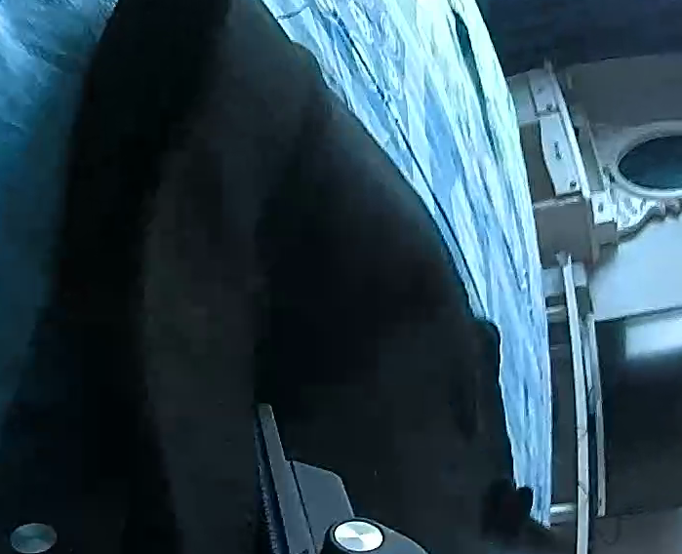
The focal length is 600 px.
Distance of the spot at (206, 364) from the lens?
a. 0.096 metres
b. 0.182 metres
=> a. 0.096 metres
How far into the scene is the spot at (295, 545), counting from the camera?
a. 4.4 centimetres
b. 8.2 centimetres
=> b. 8.2 centimetres
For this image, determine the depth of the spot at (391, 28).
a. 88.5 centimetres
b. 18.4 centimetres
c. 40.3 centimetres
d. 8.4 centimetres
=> c. 40.3 centimetres
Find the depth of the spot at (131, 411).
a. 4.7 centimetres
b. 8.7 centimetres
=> b. 8.7 centimetres
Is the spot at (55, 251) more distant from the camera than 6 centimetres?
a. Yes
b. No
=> a. Yes
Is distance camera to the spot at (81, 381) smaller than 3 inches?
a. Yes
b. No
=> b. No
